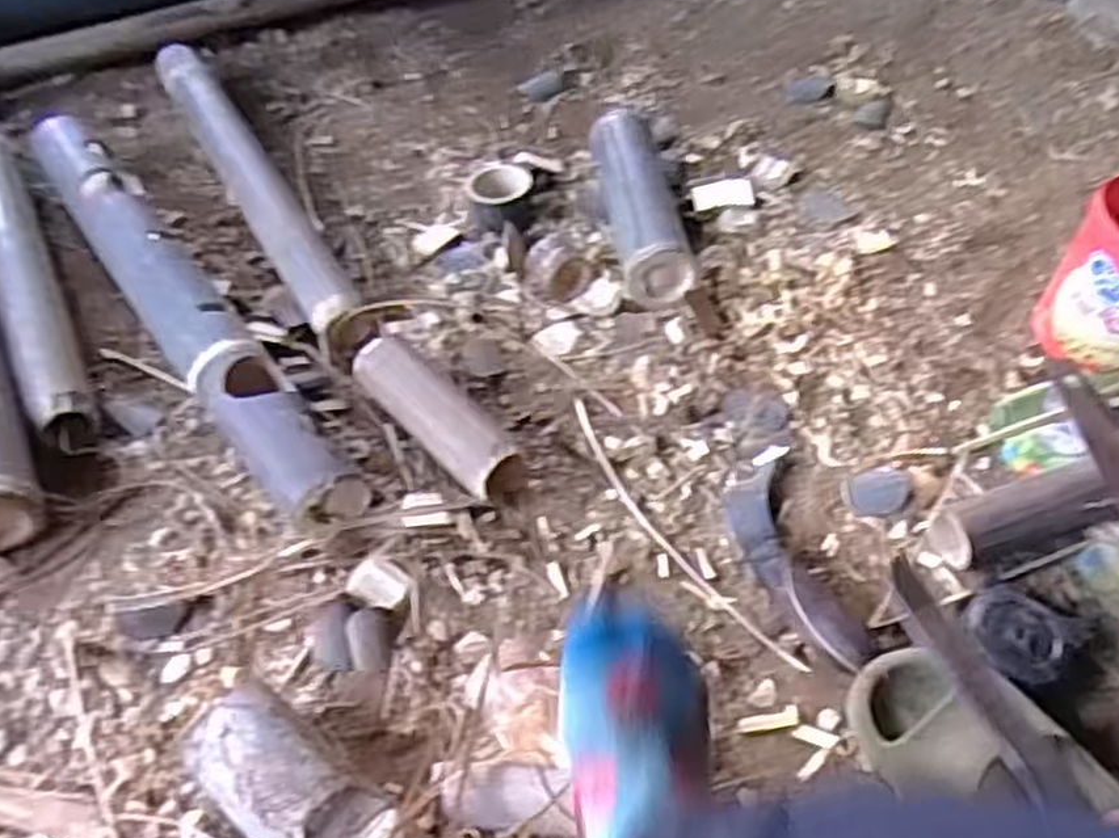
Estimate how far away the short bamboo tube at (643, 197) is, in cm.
107.3
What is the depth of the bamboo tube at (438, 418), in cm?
86.7
